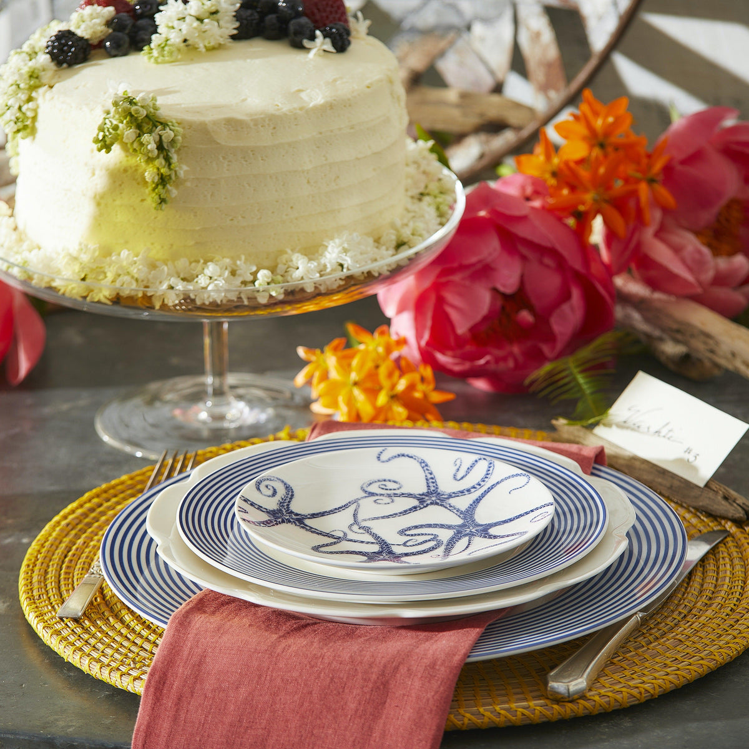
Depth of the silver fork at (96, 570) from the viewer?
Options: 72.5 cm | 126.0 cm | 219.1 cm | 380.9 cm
72.5 cm
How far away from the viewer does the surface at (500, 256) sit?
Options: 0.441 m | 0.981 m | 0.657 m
0.981 m
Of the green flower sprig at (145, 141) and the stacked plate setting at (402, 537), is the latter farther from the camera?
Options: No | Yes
No
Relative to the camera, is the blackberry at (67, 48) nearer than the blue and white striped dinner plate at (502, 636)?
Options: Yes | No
No
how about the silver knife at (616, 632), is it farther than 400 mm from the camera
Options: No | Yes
Yes
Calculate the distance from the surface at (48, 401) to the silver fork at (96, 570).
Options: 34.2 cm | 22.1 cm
34.2 cm
